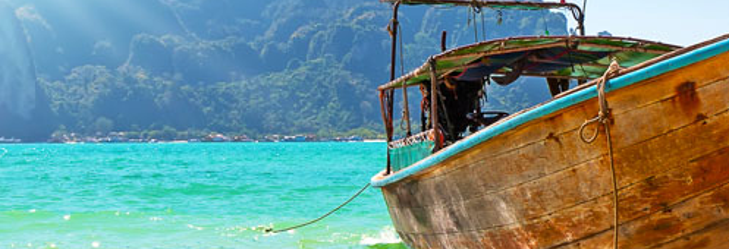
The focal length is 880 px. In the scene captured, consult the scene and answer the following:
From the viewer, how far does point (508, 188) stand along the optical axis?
17.3 feet

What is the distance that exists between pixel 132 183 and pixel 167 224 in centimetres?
1429

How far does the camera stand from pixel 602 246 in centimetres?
498

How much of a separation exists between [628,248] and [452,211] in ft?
5.57

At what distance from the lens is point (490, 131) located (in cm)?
514

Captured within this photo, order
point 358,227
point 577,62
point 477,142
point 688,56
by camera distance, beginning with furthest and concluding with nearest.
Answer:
point 358,227, point 577,62, point 477,142, point 688,56

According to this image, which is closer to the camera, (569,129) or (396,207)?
(569,129)

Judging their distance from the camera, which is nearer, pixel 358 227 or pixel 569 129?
pixel 569 129

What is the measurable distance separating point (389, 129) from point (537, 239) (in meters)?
4.59

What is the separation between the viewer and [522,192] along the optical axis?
5191 millimetres

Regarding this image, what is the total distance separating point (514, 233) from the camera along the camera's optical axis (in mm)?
5549

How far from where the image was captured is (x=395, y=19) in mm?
9568

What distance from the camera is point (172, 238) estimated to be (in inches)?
514

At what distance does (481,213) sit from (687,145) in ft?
5.71

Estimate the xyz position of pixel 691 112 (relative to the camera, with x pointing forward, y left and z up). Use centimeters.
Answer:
(426, -163, 6)

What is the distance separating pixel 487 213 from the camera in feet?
18.7

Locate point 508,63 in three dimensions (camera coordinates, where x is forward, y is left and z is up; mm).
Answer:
(7345, -1213, 512)

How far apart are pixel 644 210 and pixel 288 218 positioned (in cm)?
1268

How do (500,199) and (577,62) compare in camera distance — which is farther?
(577,62)

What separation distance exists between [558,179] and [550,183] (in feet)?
0.23

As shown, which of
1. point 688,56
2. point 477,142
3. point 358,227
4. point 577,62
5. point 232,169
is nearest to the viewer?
point 688,56

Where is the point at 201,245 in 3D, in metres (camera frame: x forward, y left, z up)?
(12.02, 2.17, -1.63)

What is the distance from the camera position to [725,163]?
14.1 ft
